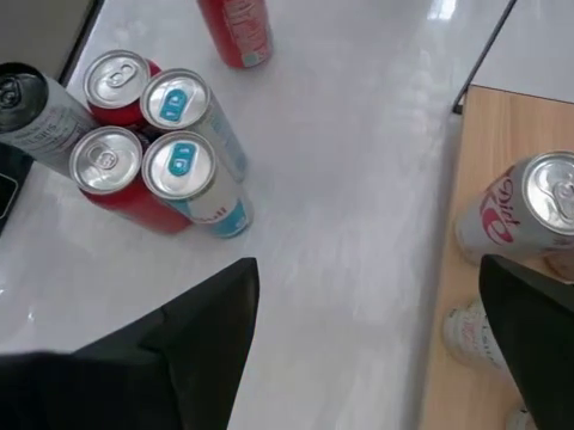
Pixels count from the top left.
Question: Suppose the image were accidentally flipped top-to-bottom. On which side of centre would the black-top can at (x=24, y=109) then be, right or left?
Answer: Left

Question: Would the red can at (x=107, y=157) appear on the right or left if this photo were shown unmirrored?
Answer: Left

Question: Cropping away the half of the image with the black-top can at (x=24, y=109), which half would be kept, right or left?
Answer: Right

